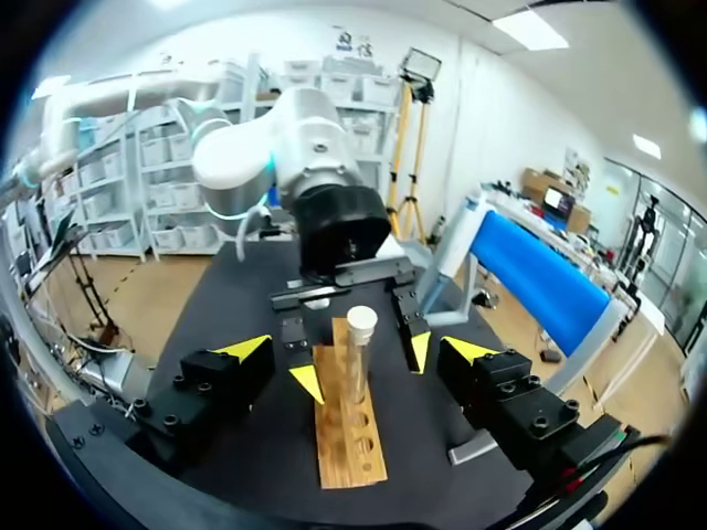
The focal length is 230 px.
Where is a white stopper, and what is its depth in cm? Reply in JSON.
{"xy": [361, 319], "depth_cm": 17.1}
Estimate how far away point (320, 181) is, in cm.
21.0
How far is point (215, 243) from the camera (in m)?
1.932
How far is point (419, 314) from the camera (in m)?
0.207
